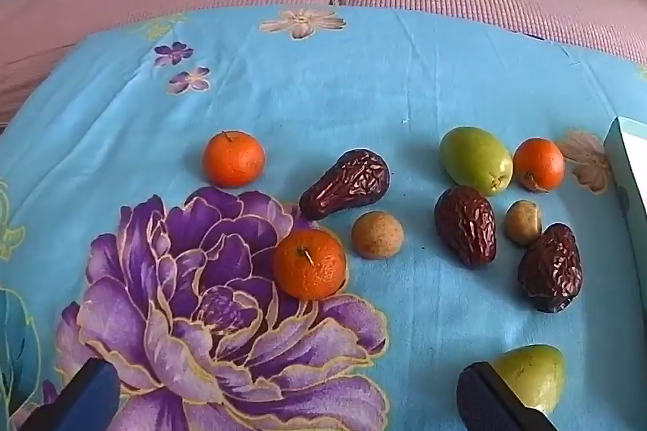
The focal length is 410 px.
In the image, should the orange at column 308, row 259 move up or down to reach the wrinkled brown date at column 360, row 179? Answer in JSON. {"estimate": "up"}
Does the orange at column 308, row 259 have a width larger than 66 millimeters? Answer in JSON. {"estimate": false}
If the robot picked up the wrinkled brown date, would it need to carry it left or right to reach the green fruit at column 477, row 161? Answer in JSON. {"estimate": "right"}
